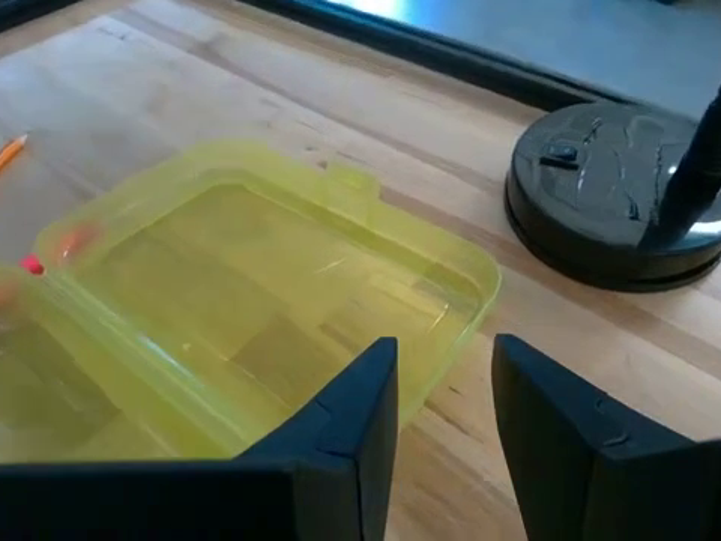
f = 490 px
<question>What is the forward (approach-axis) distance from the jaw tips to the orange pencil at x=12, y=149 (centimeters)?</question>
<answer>26.6</answer>
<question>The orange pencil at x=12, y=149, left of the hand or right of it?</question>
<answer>left</answer>
